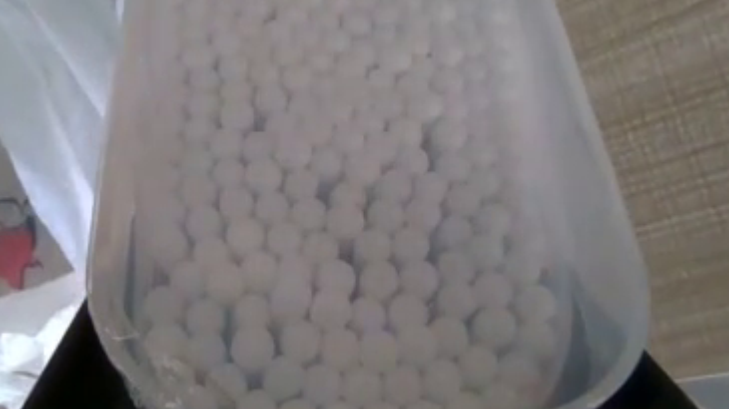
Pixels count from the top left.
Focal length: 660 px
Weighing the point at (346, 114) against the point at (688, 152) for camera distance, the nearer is the point at (346, 114).
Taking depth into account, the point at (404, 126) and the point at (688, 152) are 19 centimeters apart.
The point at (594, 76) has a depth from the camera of 26 centimeters.
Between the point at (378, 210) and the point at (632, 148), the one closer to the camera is the point at (378, 210).
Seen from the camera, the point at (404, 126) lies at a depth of 10 centimeters.
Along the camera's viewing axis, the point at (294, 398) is 8 centimeters out.
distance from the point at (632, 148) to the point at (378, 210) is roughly 20 centimeters
